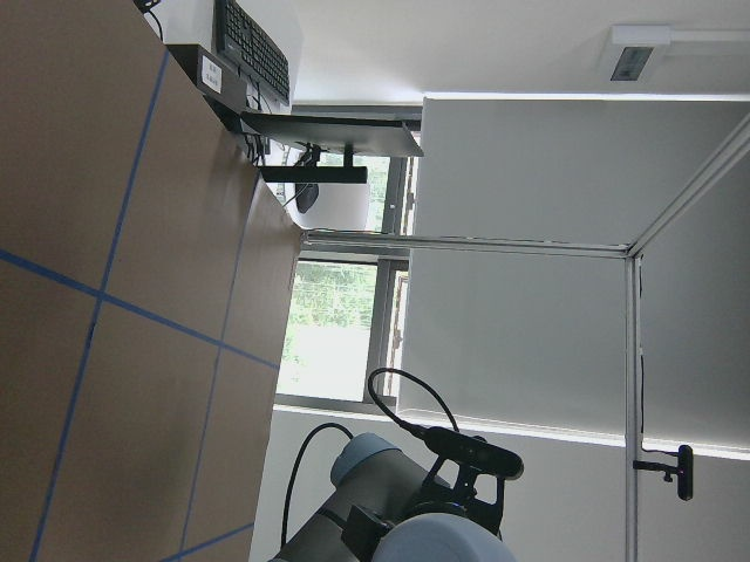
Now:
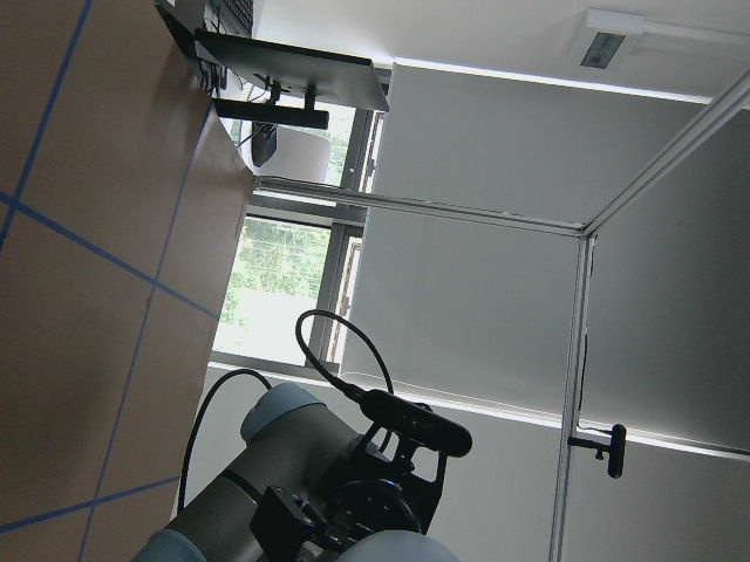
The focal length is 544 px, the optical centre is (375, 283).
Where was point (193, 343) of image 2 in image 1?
[258, 395]
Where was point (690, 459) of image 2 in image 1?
out of view
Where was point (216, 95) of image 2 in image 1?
[262, 162]
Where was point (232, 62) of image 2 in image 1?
[275, 135]
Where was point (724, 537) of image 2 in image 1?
out of view
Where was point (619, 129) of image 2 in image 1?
[658, 138]
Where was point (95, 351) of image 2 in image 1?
[174, 415]
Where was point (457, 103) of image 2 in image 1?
[490, 130]
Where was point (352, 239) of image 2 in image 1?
[398, 273]
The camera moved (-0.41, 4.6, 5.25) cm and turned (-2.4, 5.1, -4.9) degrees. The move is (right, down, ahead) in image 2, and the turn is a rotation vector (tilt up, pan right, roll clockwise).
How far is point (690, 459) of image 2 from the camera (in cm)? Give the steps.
In image 1: out of view, so can't triangulate
Depth ≈ 226.4 cm
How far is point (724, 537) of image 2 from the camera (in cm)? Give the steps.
In image 1: out of view, so can't triangulate
Depth ≈ 220.8 cm
